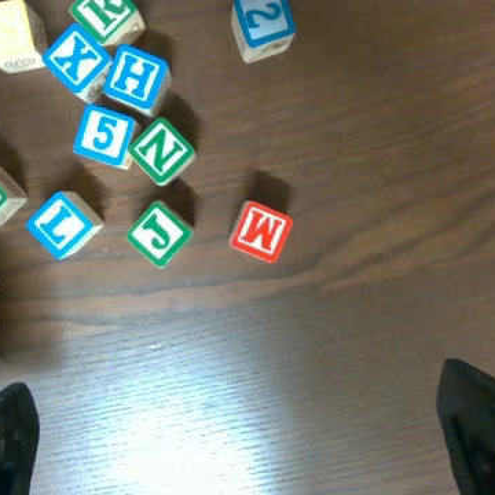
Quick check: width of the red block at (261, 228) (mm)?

About 32 mm.

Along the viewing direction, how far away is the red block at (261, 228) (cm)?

Close to 27.1 cm.

